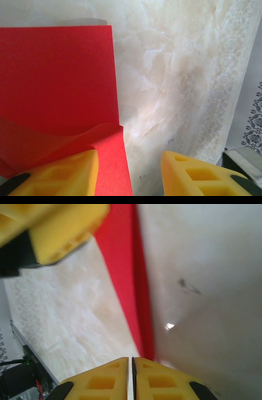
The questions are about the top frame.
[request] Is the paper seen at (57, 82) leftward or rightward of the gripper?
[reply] Left
